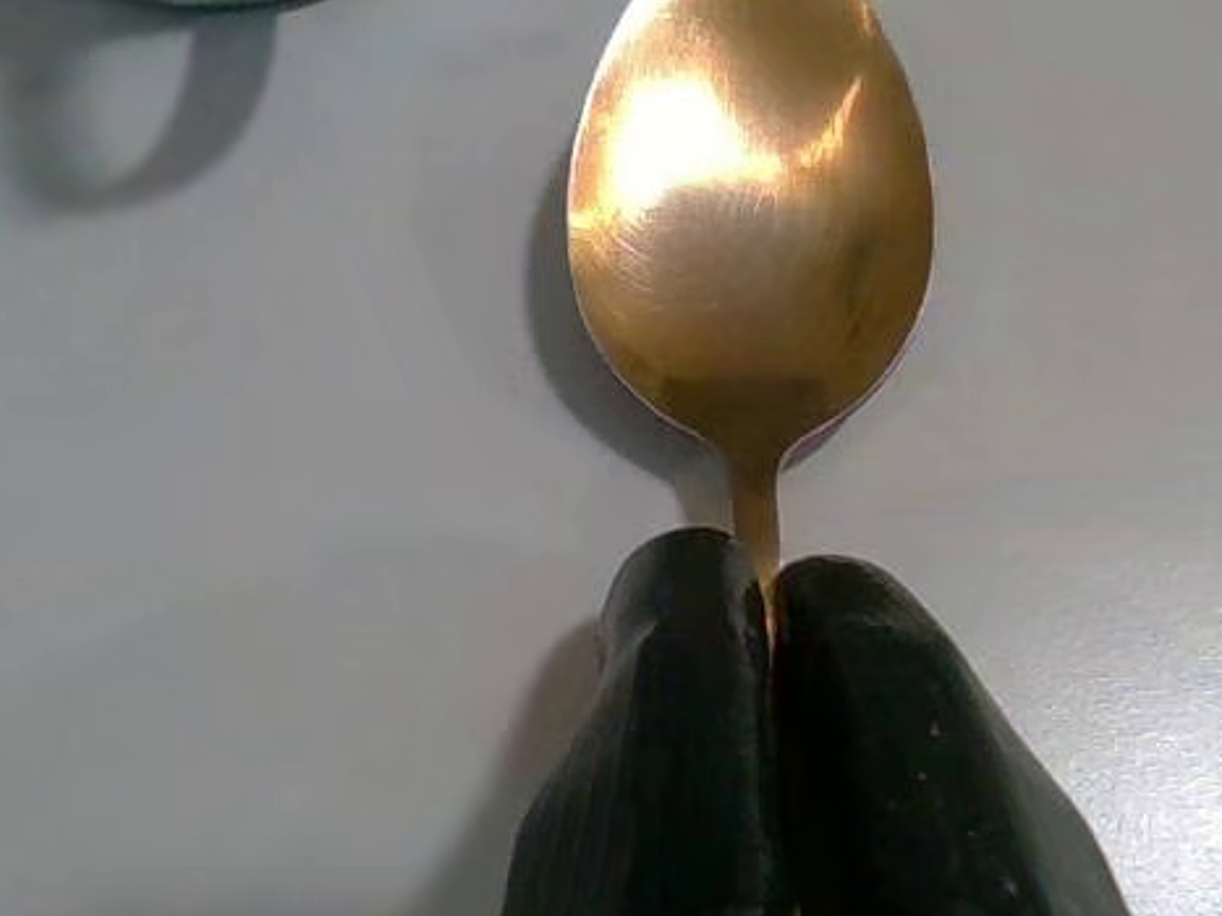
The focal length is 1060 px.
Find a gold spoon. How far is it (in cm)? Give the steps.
Position in the image: (752, 184)
Endpoints: (574, 146), (908, 331)
Size in the image = √((908 - 574)² + (331 - 146)²) = 382 px
Real size ≈ 4.3 cm
Depth = focal length × real size / size in the image = 1060 × 4.3 / 382 = 11.9 cm
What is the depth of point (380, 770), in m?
0.113
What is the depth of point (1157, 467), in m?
0.121
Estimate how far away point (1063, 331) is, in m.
0.126
